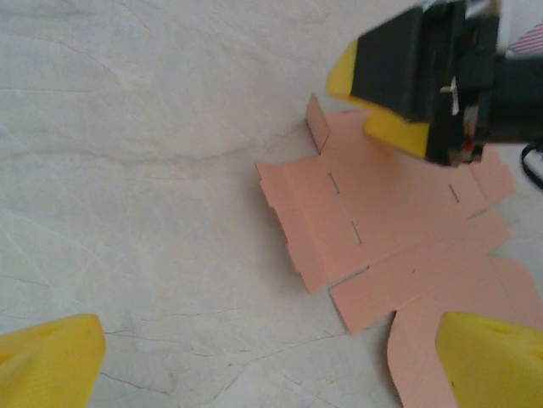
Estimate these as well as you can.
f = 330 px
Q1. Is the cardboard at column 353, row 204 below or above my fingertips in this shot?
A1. above

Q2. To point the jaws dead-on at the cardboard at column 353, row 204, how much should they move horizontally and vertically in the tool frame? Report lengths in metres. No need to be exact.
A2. 0.07 to the right / 0.05 down

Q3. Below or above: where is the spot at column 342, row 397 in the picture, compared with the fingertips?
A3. below

